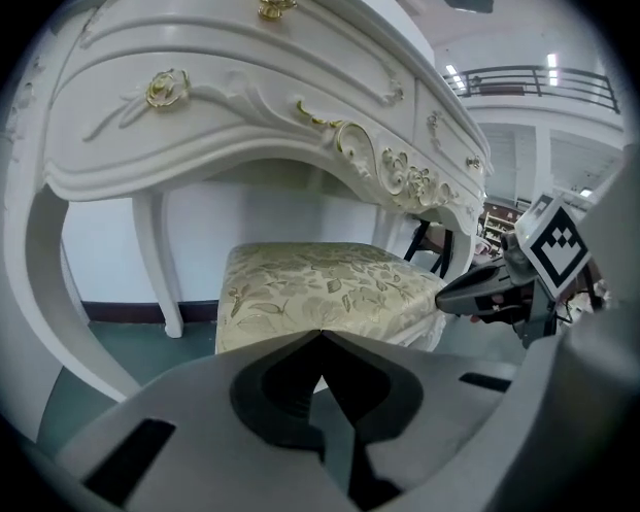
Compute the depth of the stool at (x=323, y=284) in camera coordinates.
0.150 metres
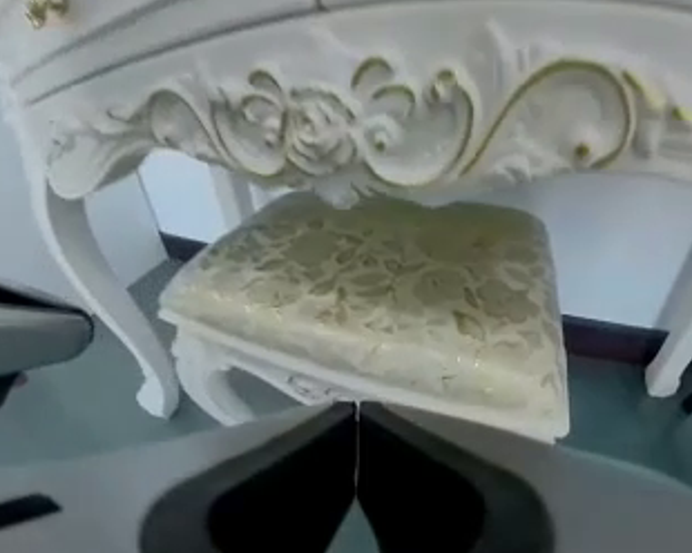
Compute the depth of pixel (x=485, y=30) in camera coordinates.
0.091 metres
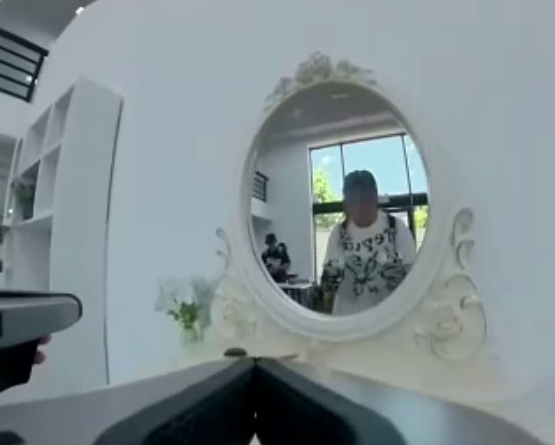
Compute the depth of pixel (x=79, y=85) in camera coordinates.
0.950 metres
